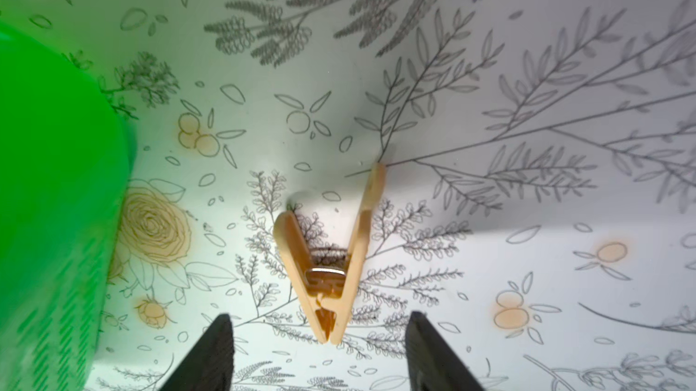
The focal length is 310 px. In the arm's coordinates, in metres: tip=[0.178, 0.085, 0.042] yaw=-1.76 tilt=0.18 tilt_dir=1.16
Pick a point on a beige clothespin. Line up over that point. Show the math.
Beige clothespin: pixel (326, 286)
Where the gripper would land: (333, 250)
Gap right in the image ≈ -0.001 m
Gap up in the image ≈ -0.009 m
Image right, in the arm's axes = (cos(yaw), sin(yaw)) = (cos(-1.76), sin(-1.76)) = (-0.188, -0.982)
Image up, in the arm's axes = (-sin(yaw), cos(yaw)) = (0.982, -0.188)
Move = gap right · image right + gap up · image up = -0.001 · (-0.188, -0.982) + (-0.009) · (0.982, -0.188) = (-0.009, 0.003) m
New position = tip + move = (0.178, 0.085) + (-0.009, 0.003) = (0.169, 0.088) m
Distance to move = √((-0.009)² + 0.003²) = 0.009 m
Lined up to begin with (within 0.02 m)? 0.009 < 0.02, so yes
